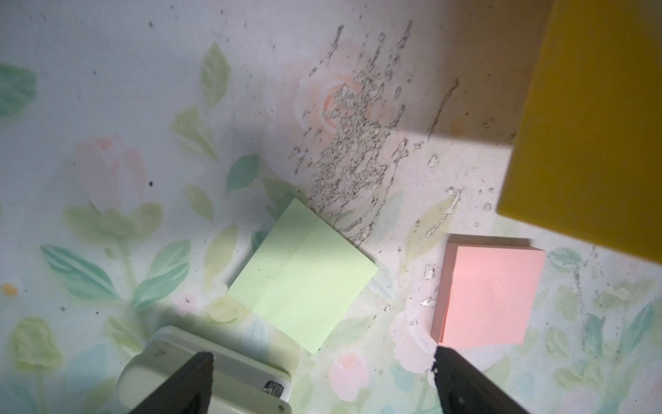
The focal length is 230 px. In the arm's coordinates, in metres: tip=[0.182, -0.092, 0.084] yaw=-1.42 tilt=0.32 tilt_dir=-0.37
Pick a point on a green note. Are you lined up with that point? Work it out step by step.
Green note: pixel (307, 273)
Spot straight below the gripper: (307, 279)
Gap right in the image ≈ 0.000 m
Gap up in the image ≈ 0.004 m
Image right, in the arm's axes = (cos(yaw), sin(yaw)) = (cos(-1.42), sin(-1.42)) = (0.150, -0.989)
Image up, in the arm's axes = (-sin(yaw), cos(yaw)) = (0.989, 0.150)
Move = gap right × image right + gap up × image up = 0.000 × (0.150, -0.989) + 0.004 × (0.989, 0.150) = (0.004, 0.001) m
Target = tip + move = (0.182, -0.092) + (0.004, 0.001) = (0.186, -0.091) m
Length of the move = √(0.004² + 0.001²) = 0.004 m
Lined up (within 0.02 m)? 0.004 < 0.02, so yes
